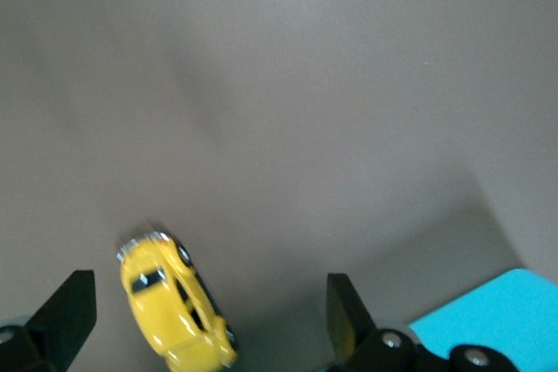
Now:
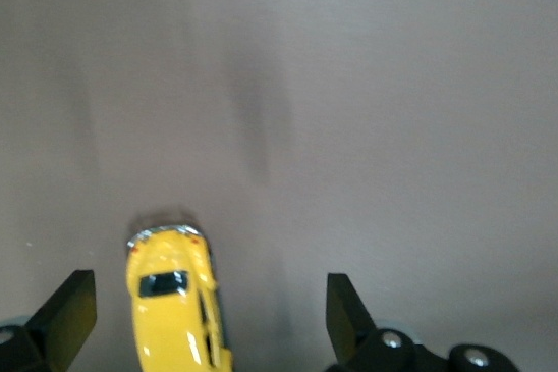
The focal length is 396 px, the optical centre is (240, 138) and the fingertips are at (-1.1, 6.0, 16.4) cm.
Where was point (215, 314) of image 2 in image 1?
[196, 292]
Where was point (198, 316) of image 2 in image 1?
[178, 297]
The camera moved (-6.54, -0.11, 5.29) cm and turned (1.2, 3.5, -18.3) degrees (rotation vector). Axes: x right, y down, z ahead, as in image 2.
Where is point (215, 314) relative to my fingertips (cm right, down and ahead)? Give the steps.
Match in image 1: (196, 292)
Lens distortion: small
With the camera's turn undone = (196, 292) rotated by (-1.2, -3.5, 18.3) degrees = (123, 277)
Parallax in x = 123 − 215 = -92 px
Pixels from centre = 123 − 240 = -117 px
Depth = (focal length × move right − pixels from centre × move ahead) / parallax = (396 × (-6.54) − (-117) × 5.29) / (-92) = (-2589.84 − (-618.93)) / (-92) = -1970.91 / (-92) = 21.4 cm
Right of the camera = (x − centre x) × depth / focal length = (215 − 240) × 21.4 / 396 = -1.4 cm
Down from the camera = (y − centre y) × depth / focal length = (314 − 138) × 21.4 / 396 = 9.5 cm
From the fingertips = (right, down, depth) − fingertips = (-1.4, 9.5, 21.4) − (-1.1, 6.0, 16.4) = (-0.3, 3.5, 5.0) cm
If I closed now, would that point be between the fingertips? no
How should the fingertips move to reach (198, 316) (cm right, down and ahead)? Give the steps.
Match in image 1: (178, 297)
Lens distortion: small
With the camera's turn undone = (178, 297) rotated by (-1.2, -3.5, 18.3) degrees = (103, 277)
Parallax in x = 103 − 198 = -95 px
Pixels from centre = 103 − 240 = -137 px
Depth = (focal length × move right − pixels from centre × move ahead) / parallax = (396 × (-6.54) − (-137) × 5.29) / (-95) = (-2589.84 − (-724.73)) / (-95) = -1865.11 / (-95) = 19.6 cm
Right of the camera = (x − centre x) × depth / focal length = (198 − 240) × 19.6 / 396 = -2.1 cm
Down from the camera = (y − centre y) × depth / focal length = (316 − 138) × 19.6 / 396 = 8.8 cm
From the fingertips = (right, down, depth) − fingertips = (-2.1, 8.8, 19.6) − (-1.1, 6.0, 16.4) = (-1.0, 2.8, 3.2) cm
If I closed now, would that point be between the fingertips? no
